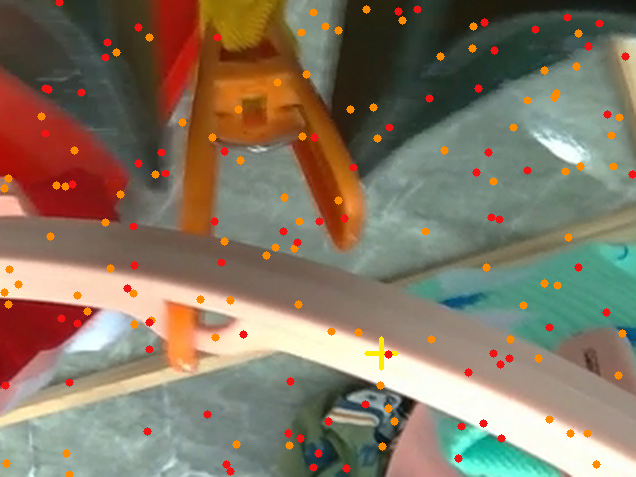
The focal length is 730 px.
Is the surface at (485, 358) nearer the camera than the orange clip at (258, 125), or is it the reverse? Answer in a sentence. Looking at the surface at (485, 358) and the orange clip at (258, 125), the camera sits closer to the surface at (485, 358).
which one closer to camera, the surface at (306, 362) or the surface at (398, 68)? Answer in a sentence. Comparing how far the surface at (306, 362) and the surface at (398, 68) are from the camera, the nearer is the surface at (398, 68).
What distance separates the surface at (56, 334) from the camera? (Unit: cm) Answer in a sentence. Looking through the camera, the surface at (56, 334) is about 31.9 cm away.
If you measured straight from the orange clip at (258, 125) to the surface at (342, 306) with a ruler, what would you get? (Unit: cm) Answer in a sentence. Between the orange clip at (258, 125) and the surface at (342, 306), the distance is 4.7 cm.
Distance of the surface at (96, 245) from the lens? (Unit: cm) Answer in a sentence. The surface at (96, 245) is at a depth of 9.8 cm.
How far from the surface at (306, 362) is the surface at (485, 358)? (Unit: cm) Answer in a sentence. The 3D distance between the surface at (485, 358) and the surface at (306, 362) comes to 47.3 cm.
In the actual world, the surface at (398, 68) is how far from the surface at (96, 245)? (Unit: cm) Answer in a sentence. The distance of the surface at (398, 68) from the surface at (96, 245) is about 4.6 cm.
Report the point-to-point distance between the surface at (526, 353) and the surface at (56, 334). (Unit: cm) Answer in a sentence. The 3D distance between the surface at (526, 353) and the surface at (56, 334) comes to 26.8 cm.
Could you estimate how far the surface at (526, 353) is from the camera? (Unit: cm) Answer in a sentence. The surface at (526, 353) sits 9.5 cm from the camera.
